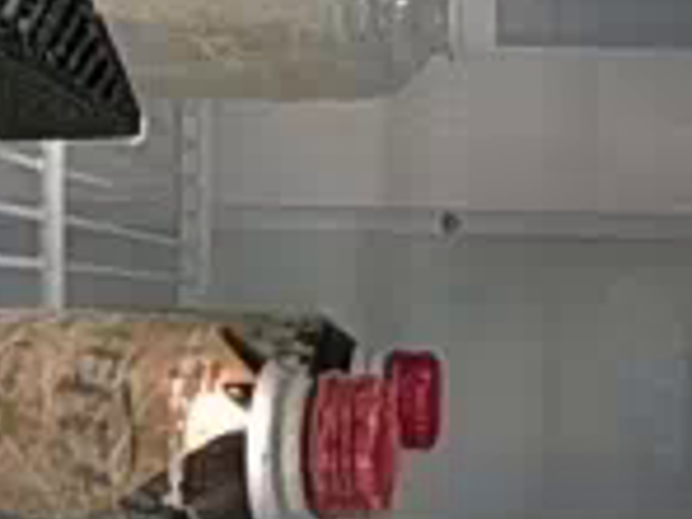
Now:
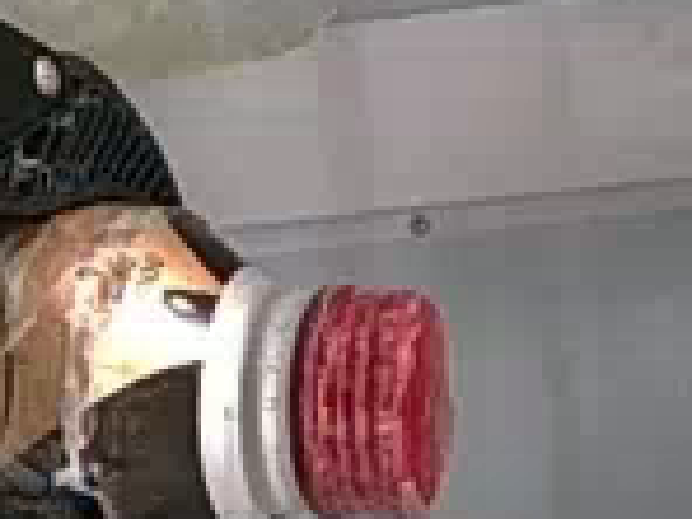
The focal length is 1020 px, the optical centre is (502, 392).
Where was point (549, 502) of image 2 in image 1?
[532, 472]
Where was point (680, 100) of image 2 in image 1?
[687, 150]
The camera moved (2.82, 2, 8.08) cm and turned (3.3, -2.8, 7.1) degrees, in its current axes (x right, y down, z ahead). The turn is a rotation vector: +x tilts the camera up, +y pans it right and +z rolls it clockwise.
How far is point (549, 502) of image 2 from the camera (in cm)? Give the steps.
In image 1: (532, 472)
Lens distortion: small
With the camera's turn undone = (532, 472) rotated by (-3.3, 2.8, -7.1) degrees = (596, 524)
Disparity in x = 596 - 549 = 47 px
Pixels from centre = 596 - 502 = 94 px
Depth = (focal length * move right - pixels from centre * move ahead) / disparity = (1020 * 2.82 - 94 * 8.08) / 47 = (2876.4 - 759.52) / 47 = 2116.88 / 47 = 45.0 cm
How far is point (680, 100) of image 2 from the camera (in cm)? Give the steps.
In image 1: (687, 150)
Lens distortion: small
With the camera's turn undone = (687, 150) rotated by (-3.3, 2.8, -7.1) degrees = (708, 185)
Disparity in y = 185 - 100 = 85 px
Pixels from centre = 185 - 392 = -207 px
Depth = (focal length * move down - pixels from centre * move ahead) / disparity = (1020 * 2 - (-207) * 8.08) / 85 = (2040 - (-1672.56)) / 85 = 3712.56 / 85 = 43.7 cm
